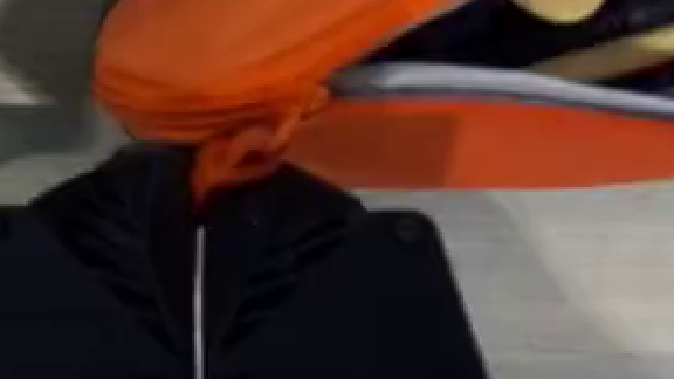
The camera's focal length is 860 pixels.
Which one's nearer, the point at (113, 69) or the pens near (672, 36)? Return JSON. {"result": "point at (113, 69)"}
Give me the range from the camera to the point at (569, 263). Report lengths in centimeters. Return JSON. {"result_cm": 33.6}
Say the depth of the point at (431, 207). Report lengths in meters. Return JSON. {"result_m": 0.318}
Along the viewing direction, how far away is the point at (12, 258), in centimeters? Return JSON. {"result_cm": 15.3}
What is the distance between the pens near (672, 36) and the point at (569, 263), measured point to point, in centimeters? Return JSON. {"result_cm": 10.6}
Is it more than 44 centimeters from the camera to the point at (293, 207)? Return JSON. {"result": false}
